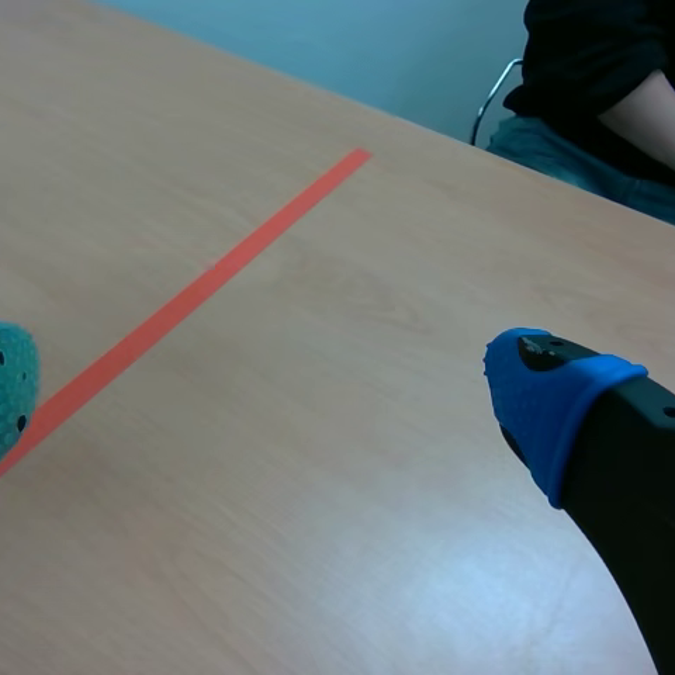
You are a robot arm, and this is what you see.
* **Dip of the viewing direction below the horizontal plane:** 49 degrees
